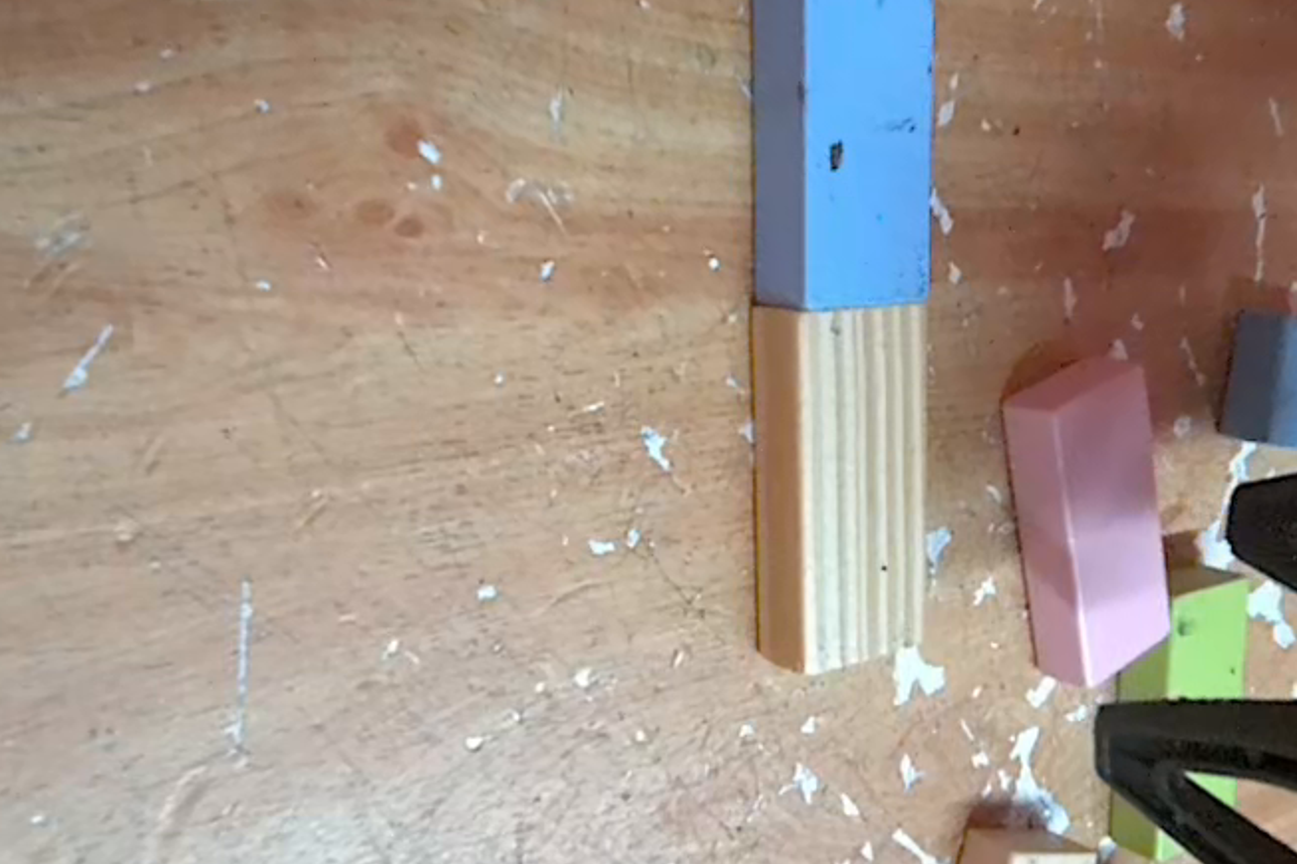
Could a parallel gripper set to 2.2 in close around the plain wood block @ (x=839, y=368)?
Yes.

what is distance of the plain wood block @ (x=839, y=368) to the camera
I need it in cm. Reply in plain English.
Measured from the camera, the plain wood block @ (x=839, y=368) is 22.6 cm away.

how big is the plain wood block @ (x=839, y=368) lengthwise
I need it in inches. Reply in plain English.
From one end to the other, the plain wood block @ (x=839, y=368) is roughly 2.3 in.

